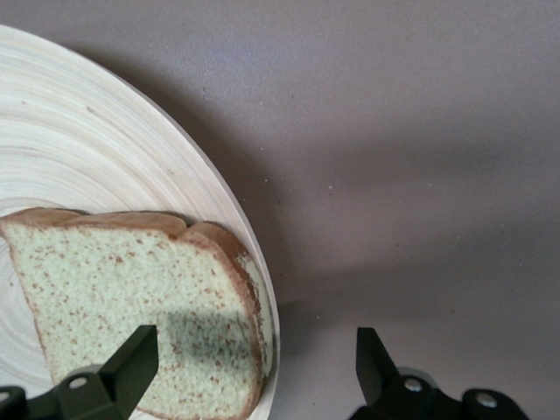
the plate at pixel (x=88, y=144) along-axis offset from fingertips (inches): 0.4
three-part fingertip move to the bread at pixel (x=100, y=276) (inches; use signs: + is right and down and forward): -3.0, -1.2, 0.0
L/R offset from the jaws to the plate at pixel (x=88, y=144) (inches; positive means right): -3.3
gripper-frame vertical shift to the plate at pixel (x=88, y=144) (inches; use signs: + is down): -3.6
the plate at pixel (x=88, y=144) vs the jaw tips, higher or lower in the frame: higher
